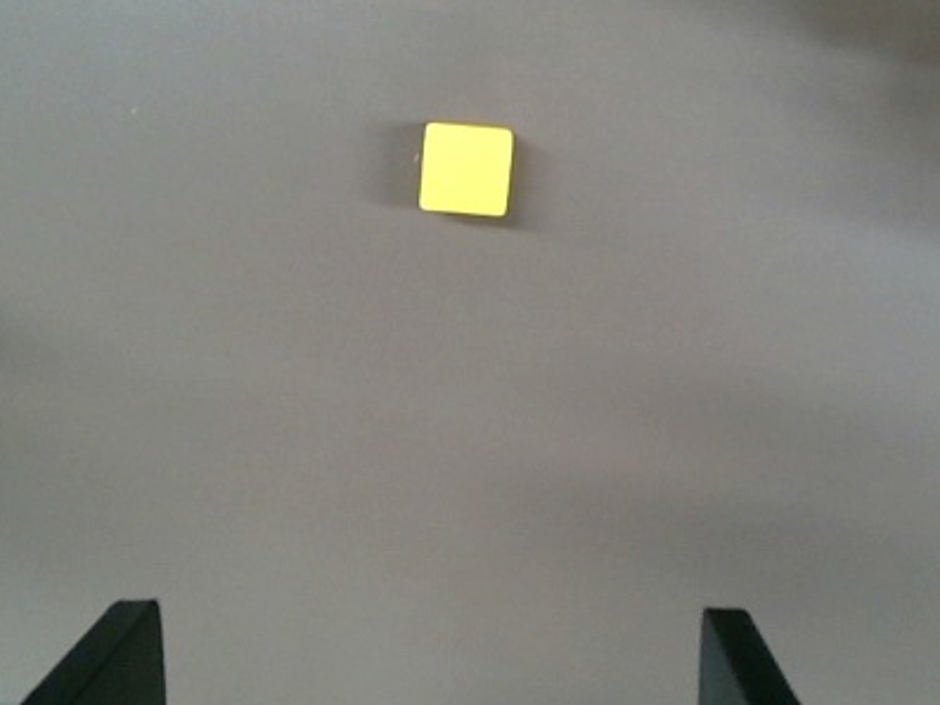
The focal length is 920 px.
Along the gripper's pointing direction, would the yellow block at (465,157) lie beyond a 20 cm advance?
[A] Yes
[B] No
[A]
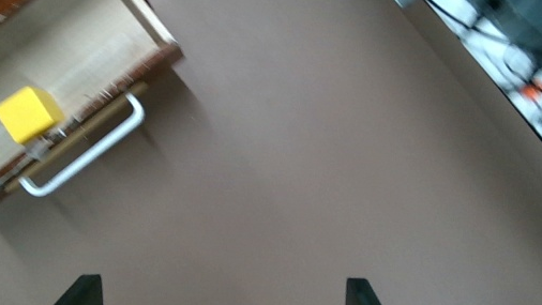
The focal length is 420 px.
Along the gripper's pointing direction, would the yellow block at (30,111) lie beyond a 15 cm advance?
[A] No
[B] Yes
[B]
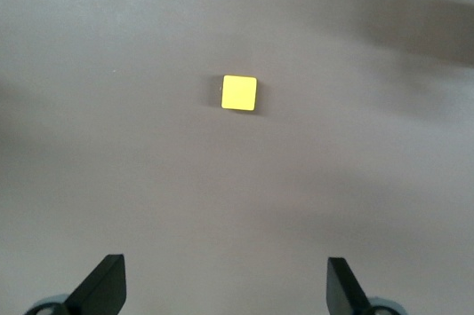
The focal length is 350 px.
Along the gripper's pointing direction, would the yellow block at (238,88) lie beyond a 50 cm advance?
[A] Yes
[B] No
[B]
